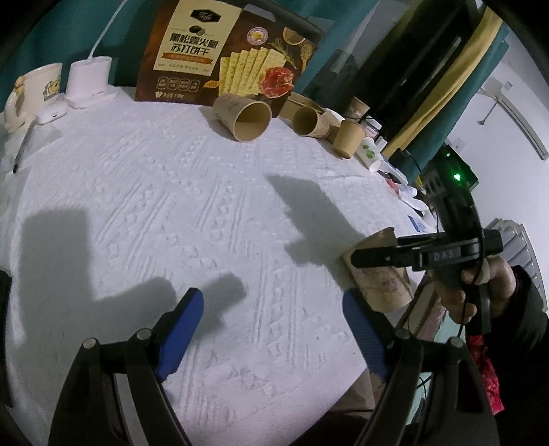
Q: Is the cup at pixel [381, 271] at a shallower depth than the spot at pixel [172, 314]?
A: no
Q: Roughly how far is the white tablecloth at pixel [154, 192] from the cup at pixel [381, 271] in the actual scene in centimetres?
A: about 24.6 centimetres
Q: Where along the depth axis is the spot at pixel [201, 392], counting from the camera in centimetres?
A: about 10.4 centimetres
Q: If you stretched a string from the spot at pixel [160, 286] straight to the spot at pixel [320, 57], how long would it be in centimetres?
A: about 63.6 centimetres
Q: The white tablecloth at pixel [154, 192] and the spot at pixel [402, 118]: which of them is farther from the lens?
A: the spot at pixel [402, 118]
Q: Which object, the spot at pixel [320, 57] or the spot at pixel [362, 401], has more distance to the camera?
A: the spot at pixel [320, 57]
